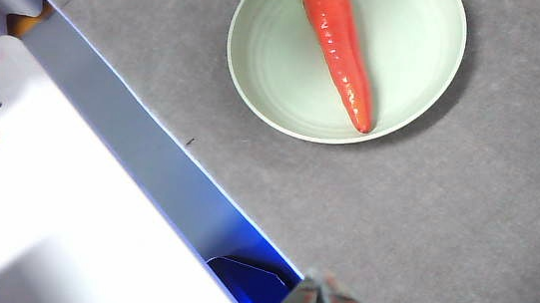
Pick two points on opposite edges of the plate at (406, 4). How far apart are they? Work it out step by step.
Physical size ~ 19.4 cm
Opposite edges: (235, 86), (464, 17)
Size in pixels = sqrt((464 - 235)**2 + (86 - 17)**2) = 239 px
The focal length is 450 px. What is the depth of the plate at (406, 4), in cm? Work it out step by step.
Depth = focal length * physical size / size in pixels = 450 * 19.4 / 239 = 36.5 cm
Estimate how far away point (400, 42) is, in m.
0.391
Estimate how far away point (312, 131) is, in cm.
36.8
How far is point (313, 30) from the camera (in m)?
0.410
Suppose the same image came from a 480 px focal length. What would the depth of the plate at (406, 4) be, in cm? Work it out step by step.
Depth = focal length * physical size / size in pixels = 480 * 19.4 / 239 = 39.0 cm
